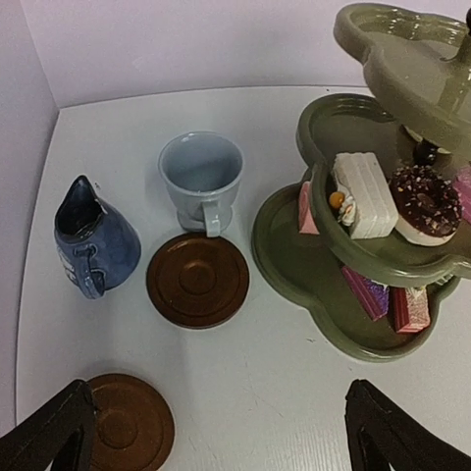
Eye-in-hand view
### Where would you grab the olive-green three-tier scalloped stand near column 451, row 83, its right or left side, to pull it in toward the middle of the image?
left

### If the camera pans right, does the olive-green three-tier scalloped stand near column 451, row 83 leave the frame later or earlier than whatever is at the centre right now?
later

